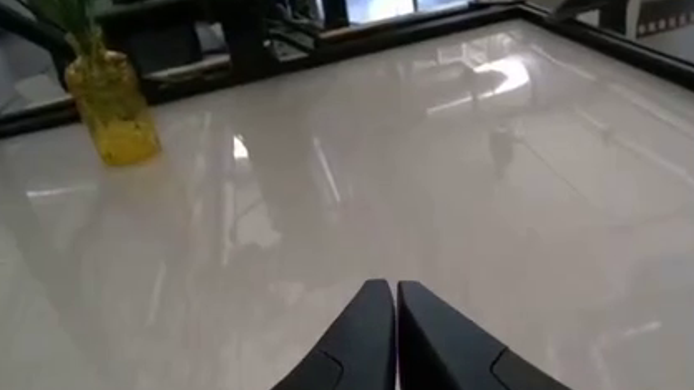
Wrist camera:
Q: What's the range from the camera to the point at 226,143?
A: 535 mm.
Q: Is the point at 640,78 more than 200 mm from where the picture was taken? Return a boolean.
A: True
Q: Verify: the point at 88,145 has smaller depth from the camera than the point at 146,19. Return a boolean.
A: True
